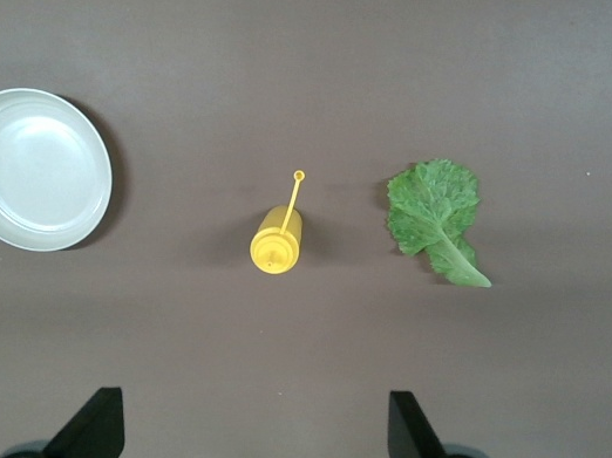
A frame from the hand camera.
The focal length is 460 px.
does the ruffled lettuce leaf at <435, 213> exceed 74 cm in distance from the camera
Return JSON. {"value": false}
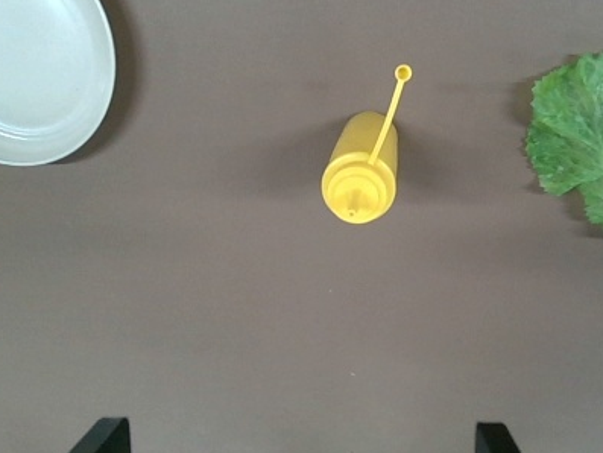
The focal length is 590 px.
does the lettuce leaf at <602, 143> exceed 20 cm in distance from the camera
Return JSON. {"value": true}
